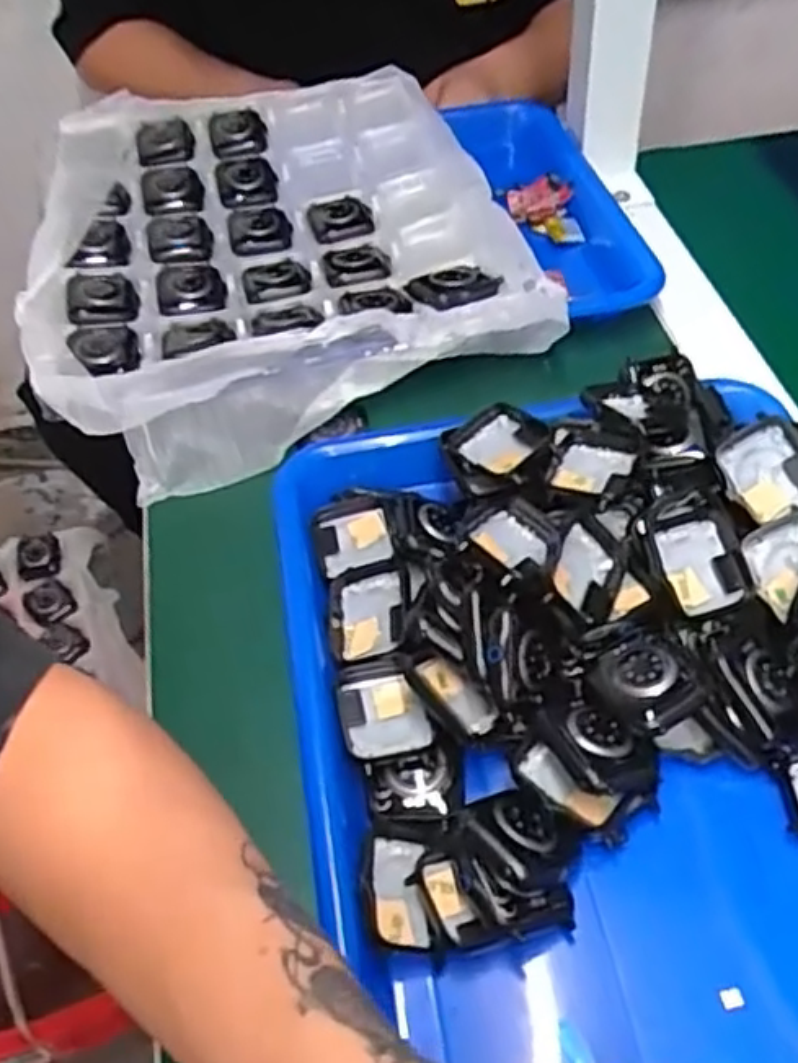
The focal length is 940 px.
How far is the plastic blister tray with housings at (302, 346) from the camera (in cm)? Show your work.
Endpoints: (24, 364), (483, 169)
Actual size ≈ 31.1 cm
Size in pixels = √((483 − 24)² + (364 − 169)²) = 499 px
Depth = focal length × actual size ÷ size in pixels = 940 × 31.1 ÷ 499 = 58.6 cm
